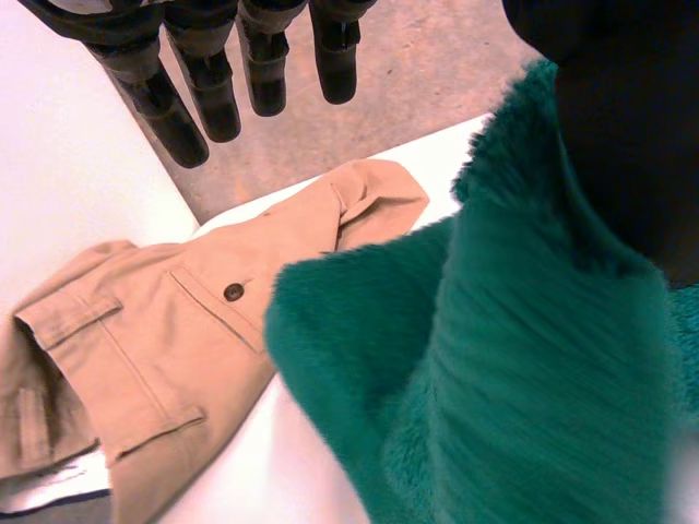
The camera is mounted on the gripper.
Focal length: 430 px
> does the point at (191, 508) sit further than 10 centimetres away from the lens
yes
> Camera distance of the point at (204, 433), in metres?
0.244 metres
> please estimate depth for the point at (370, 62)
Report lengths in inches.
22.6 inches
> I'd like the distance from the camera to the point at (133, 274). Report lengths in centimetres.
34.9 centimetres
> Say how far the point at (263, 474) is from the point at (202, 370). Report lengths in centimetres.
8.9 centimetres
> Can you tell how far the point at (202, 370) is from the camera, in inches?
11.0 inches
